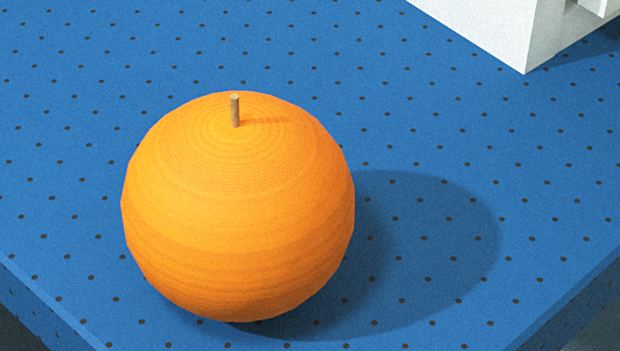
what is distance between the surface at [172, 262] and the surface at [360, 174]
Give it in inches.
Approx. 3.9 in.
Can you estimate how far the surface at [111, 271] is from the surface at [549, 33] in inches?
Approx. 7.2 in.
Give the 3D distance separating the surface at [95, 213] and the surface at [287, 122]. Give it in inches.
Approx. 3.5 in.
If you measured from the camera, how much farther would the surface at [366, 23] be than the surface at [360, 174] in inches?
Approx. 2.4 in.
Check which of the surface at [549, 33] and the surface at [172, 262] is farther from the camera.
The surface at [549, 33].
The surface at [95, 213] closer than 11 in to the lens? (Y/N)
N.
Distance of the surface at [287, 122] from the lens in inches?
Approx. 12.8 in.
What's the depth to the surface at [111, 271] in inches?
Approx. 14.4 in.
